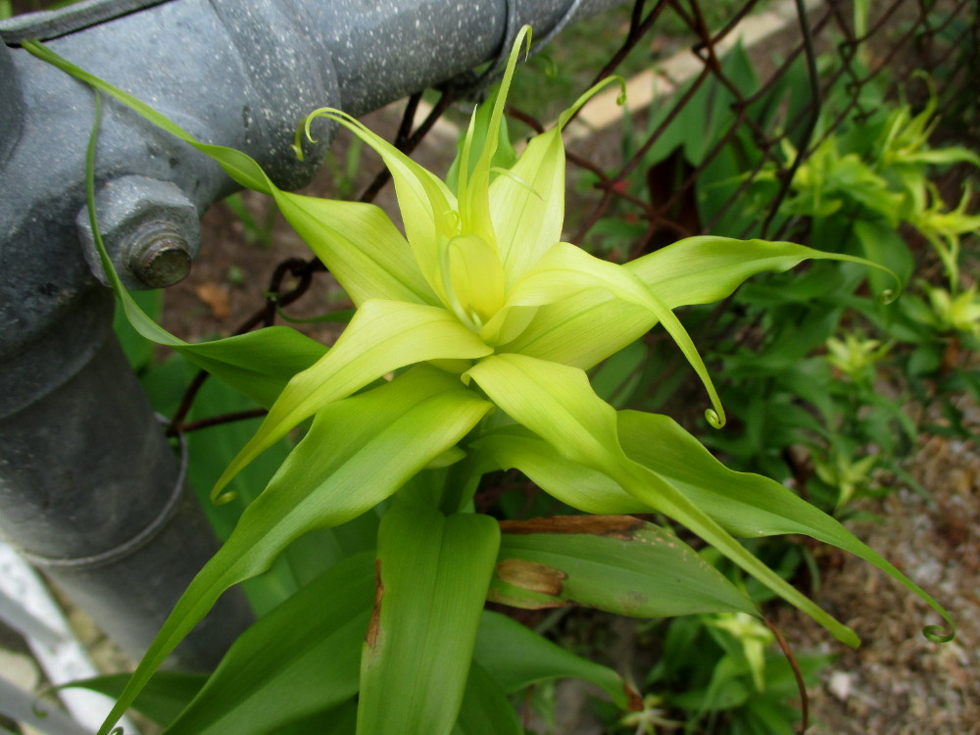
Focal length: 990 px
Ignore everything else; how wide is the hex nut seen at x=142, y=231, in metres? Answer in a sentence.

Measured across, the hex nut seen at x=142, y=231 comes to 0.019 m.

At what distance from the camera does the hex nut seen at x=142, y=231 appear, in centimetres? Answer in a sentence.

Relative to the camera, the hex nut seen at x=142, y=231 sits at a depth of 15.8 cm.

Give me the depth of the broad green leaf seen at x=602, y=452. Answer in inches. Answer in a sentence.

From the lens, the broad green leaf seen at x=602, y=452 is about 5.9 in away.

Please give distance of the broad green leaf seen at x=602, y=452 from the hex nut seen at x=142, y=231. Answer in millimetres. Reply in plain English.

Straight-line distance, the broad green leaf seen at x=602, y=452 to the hex nut seen at x=142, y=231: 81 mm.

